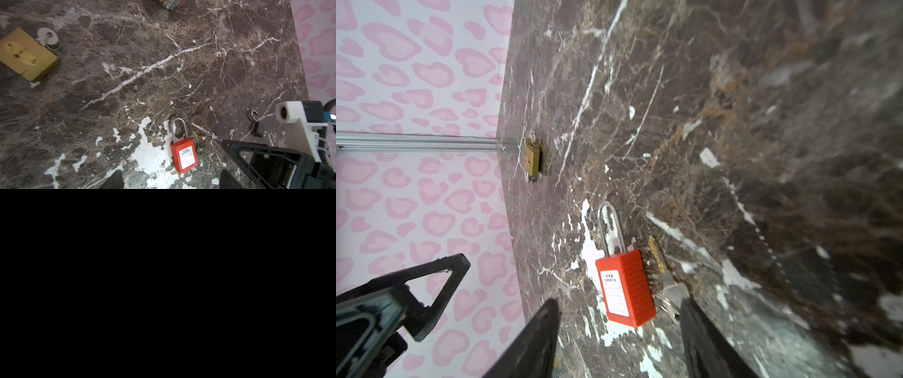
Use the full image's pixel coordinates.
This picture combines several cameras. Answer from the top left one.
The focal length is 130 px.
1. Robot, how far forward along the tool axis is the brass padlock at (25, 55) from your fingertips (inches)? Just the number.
3.7
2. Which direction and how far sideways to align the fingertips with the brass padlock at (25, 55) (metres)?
left: 0.163
